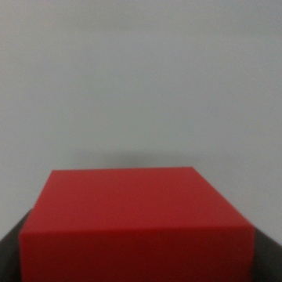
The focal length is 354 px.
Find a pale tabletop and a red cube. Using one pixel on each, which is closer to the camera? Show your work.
Pale tabletop: at (104, 94), depth ≈ 24.7 cm
Red cube: at (136, 223), depth ≈ 9.1 cm
Comparison: 9.1 < 24.7
Closer to the camera: red cube
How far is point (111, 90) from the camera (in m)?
0.25
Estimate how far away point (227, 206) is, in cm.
11.5
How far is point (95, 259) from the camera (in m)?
0.09
